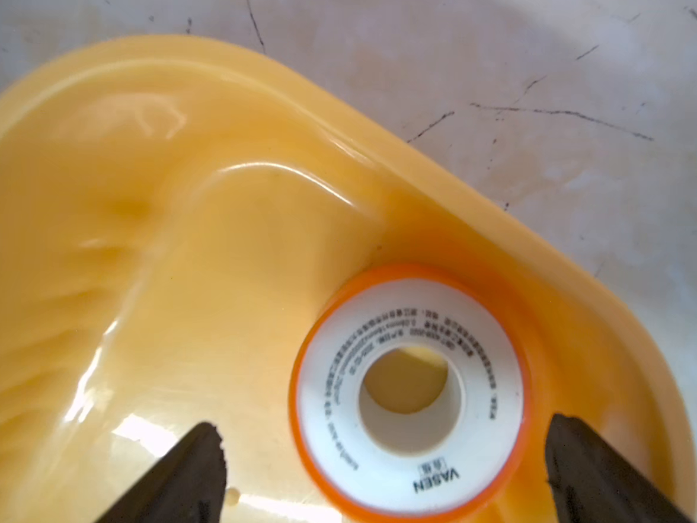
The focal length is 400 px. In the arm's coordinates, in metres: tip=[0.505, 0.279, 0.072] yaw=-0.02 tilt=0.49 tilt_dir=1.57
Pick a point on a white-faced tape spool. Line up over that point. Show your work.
White-faced tape spool: at (438, 454)
Where the gripper would land: (392, 374)
Offset right in the image ≈ 0.013 m
Offset up in the image ≈ -0.015 m
Image right, in the arm's axes = (cos(yaw), sin(yaw)) = (cos(-0.02), sin(-0.02)) = (1.000, -0.020)
Image up, in the arm's axes = (-sin(yaw), cos(yaw)) = (0.020, 1.000)
Move = offset right × image right + offset up × image up = 0.013 × (1.000, -0.020) + (-0.015) × (0.020, 1.000) = (0.013, -0.015) m
New position = tip + move = (0.505, 0.279) + (0.013, -0.015) = (0.518, 0.264) m
Length of the move = √(0.013² + (-0.015)²) = 0.01985 m
Lined up already (within 0.02 m)? 0.01985 < 0.02, so yes
